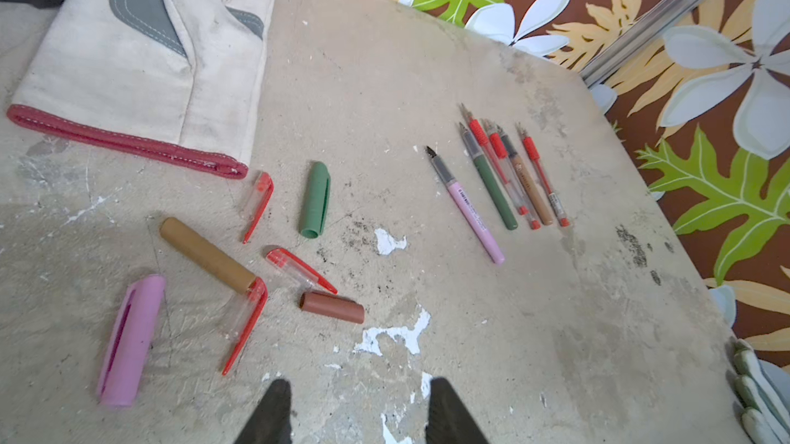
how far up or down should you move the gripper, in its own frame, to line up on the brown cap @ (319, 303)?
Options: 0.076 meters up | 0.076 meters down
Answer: 0.076 meters down
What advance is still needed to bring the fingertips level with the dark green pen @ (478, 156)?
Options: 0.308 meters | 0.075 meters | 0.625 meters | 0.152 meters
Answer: 0.308 meters
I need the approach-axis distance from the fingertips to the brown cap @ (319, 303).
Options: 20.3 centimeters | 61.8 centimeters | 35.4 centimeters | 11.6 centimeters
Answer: 11.6 centimeters
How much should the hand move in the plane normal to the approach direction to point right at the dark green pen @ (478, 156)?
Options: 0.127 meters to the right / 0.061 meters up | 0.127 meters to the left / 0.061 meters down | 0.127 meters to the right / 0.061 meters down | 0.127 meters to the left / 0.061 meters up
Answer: 0.127 meters to the right / 0.061 meters down
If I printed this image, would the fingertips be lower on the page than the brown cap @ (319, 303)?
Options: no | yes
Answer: yes
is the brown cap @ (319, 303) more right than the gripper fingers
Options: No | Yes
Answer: No
